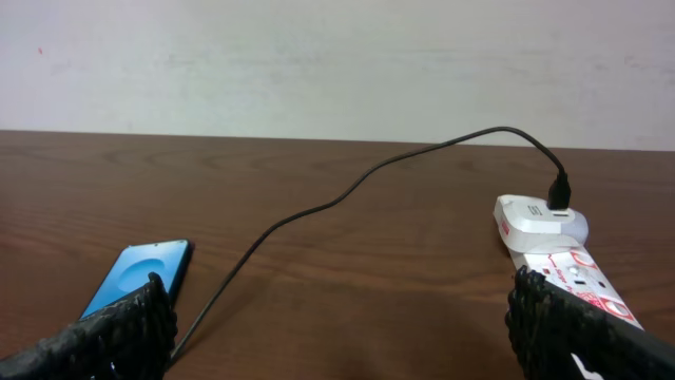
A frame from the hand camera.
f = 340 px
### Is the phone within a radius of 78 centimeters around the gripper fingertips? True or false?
True.

